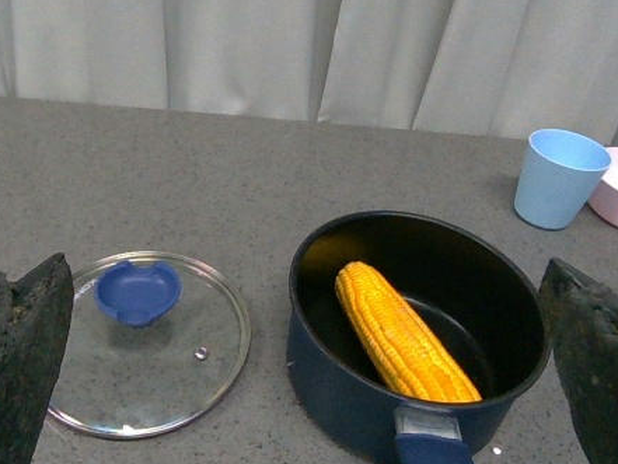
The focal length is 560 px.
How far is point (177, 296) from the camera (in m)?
0.392
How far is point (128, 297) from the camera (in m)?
0.398
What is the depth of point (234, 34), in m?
0.684
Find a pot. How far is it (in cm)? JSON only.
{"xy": [464, 286], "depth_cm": 43.1}
